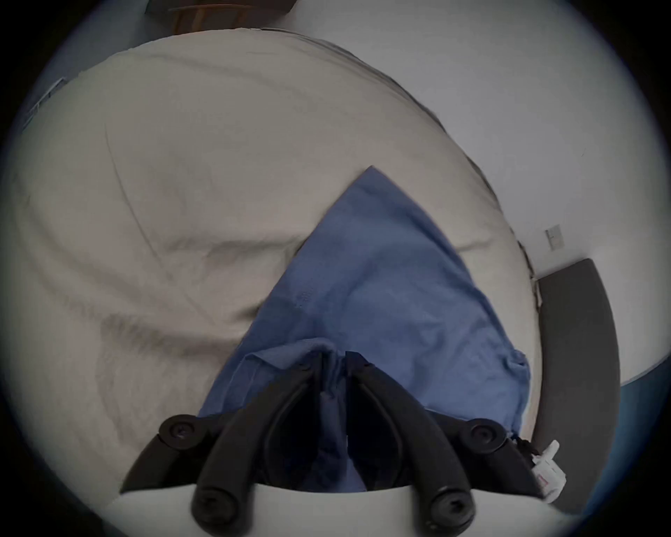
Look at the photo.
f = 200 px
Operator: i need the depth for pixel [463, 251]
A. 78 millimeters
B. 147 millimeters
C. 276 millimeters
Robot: C
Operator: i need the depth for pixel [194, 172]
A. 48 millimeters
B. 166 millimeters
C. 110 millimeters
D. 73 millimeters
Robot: C
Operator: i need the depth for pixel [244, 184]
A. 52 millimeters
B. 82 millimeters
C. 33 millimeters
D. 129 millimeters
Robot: D
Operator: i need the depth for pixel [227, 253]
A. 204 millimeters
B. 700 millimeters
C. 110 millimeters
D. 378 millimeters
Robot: C
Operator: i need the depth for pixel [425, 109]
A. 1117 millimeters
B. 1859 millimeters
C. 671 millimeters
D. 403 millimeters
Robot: C
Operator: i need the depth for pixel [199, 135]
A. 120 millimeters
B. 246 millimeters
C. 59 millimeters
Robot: A
